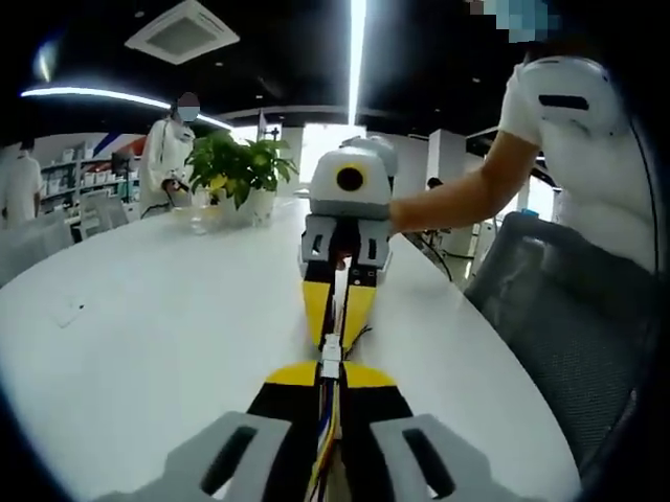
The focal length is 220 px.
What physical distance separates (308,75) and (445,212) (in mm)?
4349

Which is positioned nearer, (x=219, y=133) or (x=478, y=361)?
(x=478, y=361)

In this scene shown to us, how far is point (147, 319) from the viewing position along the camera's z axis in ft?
0.622

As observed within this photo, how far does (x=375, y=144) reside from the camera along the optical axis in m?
0.198

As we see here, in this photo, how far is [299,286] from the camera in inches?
12.74

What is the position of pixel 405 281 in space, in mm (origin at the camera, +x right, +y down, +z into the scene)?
(127, 36, 364)

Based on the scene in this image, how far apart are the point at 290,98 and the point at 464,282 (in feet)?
16.957

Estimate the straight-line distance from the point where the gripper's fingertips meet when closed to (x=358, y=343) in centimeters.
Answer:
9.9

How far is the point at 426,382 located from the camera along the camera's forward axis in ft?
0.528

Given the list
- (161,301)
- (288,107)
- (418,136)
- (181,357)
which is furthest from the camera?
(418,136)

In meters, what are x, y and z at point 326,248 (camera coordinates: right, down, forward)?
(-0.005, -0.011, 0.190)

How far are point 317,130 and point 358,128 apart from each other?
109.9 centimetres

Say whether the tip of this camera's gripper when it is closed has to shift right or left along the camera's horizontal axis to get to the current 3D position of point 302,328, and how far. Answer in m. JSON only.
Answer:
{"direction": "left", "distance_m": 0.030}

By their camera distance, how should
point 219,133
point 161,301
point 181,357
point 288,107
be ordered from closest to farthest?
point 181,357 → point 161,301 → point 219,133 → point 288,107

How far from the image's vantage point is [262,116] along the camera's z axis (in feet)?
5.775

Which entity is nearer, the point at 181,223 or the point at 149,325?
the point at 149,325

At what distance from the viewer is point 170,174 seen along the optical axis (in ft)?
3.326

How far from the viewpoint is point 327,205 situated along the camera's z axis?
0.679 ft

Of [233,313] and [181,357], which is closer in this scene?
[181,357]

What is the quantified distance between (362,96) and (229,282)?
4.905 meters

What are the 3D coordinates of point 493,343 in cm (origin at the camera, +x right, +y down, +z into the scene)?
(19.8, 10.1, 20.3)

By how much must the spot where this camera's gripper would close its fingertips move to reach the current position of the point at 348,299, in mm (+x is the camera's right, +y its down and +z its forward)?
(14, -22, 34)

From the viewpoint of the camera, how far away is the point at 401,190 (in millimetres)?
5474

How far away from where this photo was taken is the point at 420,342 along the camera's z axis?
0.215 m

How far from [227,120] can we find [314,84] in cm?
298.8

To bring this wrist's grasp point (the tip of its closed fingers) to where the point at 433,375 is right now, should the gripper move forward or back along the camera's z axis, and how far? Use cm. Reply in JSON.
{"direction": "forward", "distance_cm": 4.3}

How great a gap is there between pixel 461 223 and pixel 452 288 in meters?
0.116
